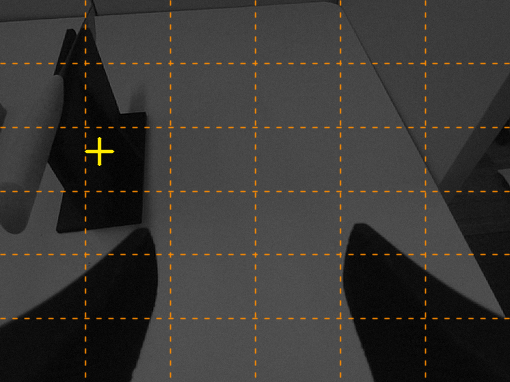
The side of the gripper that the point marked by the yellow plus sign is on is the left.
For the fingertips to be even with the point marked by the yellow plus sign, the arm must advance 256 mm.
